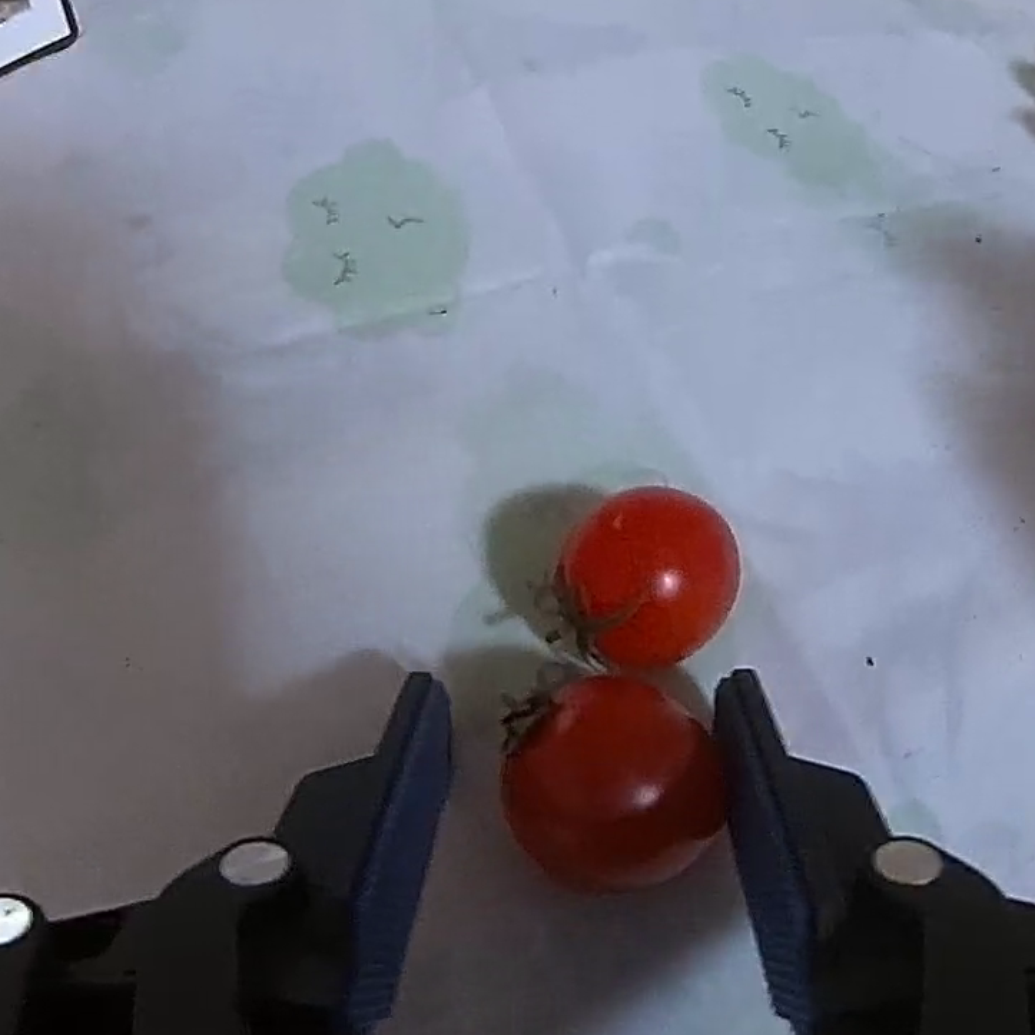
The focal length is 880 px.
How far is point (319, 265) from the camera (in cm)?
18.2
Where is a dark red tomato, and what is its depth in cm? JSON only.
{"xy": [649, 569], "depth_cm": 12.1}
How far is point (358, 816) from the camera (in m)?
0.087
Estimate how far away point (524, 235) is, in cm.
19.2
